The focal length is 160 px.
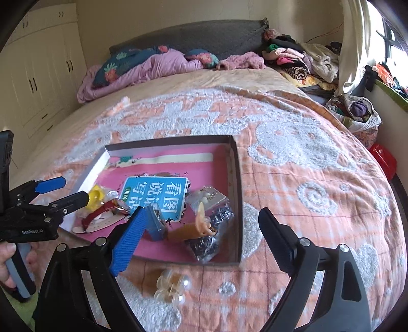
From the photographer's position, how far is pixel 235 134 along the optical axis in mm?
354

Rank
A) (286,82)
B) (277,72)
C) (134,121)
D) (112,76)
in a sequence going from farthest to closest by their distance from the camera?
(112,76), (277,72), (286,82), (134,121)

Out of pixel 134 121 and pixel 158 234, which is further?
pixel 134 121

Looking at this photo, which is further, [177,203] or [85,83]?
[85,83]

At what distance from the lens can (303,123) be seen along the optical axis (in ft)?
1.217

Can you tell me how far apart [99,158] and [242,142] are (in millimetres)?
328

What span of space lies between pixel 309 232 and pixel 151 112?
569 millimetres

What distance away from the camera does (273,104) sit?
1.569 ft

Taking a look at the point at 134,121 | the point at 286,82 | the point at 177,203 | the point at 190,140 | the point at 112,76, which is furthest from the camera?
the point at 112,76

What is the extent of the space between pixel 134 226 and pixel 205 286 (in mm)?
120

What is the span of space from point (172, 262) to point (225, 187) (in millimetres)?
143

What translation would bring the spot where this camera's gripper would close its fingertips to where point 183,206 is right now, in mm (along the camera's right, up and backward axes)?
(-30, -21, -97)

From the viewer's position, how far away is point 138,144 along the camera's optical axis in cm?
32.2

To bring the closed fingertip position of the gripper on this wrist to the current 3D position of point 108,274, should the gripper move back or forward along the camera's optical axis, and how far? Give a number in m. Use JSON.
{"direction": "back", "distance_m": 0.082}

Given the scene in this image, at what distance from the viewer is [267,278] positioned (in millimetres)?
133

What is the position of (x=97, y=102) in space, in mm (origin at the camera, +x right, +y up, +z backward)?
(-922, 569, -1057)

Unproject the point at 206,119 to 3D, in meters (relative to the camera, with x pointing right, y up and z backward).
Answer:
(0.011, 0.135, -0.430)

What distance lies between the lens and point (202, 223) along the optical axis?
145 mm

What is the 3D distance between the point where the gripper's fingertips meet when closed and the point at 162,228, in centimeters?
7.6

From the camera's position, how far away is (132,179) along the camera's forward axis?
0.902ft

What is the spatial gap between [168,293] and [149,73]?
152.1 cm

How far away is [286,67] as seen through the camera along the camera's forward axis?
107.5 cm

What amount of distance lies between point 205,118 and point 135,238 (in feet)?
1.301

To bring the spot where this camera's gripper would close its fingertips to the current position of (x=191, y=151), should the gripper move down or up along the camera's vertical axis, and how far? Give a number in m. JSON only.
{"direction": "up", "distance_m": 0.067}

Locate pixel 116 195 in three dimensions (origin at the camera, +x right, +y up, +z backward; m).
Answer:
(-0.145, -0.047, -0.234)

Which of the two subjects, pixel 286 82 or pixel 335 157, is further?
pixel 286 82

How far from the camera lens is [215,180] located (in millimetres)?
258
